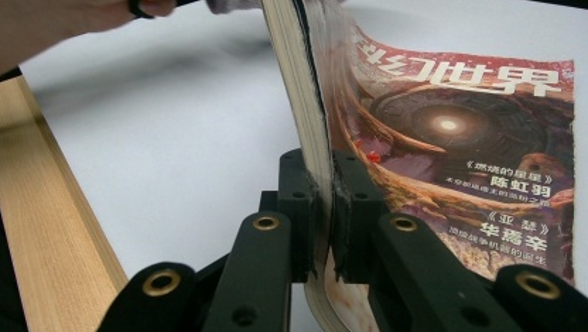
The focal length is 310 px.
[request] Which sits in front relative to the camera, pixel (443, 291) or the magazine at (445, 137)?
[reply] Pixel (443, 291)
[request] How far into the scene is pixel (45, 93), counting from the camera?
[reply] Approximately 11 inches
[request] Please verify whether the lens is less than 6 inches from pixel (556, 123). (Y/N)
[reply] N
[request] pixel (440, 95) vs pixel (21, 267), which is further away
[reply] Pixel (440, 95)
